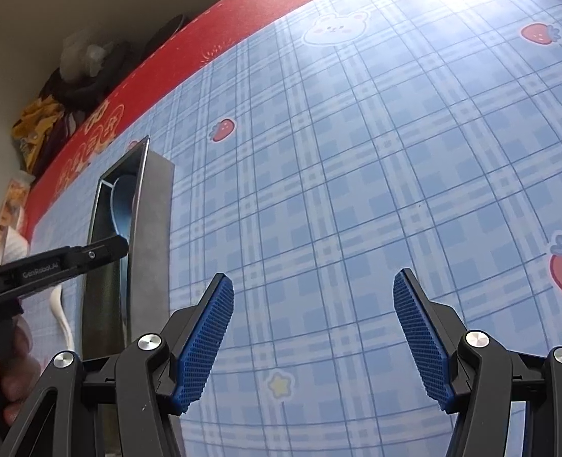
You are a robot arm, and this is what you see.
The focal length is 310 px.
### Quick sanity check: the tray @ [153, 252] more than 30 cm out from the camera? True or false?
false

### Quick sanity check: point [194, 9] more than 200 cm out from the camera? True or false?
false

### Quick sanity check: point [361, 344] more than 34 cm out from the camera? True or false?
false

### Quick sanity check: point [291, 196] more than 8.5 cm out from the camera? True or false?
true

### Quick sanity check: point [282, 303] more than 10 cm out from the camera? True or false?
true

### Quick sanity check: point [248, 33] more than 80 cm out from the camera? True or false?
false

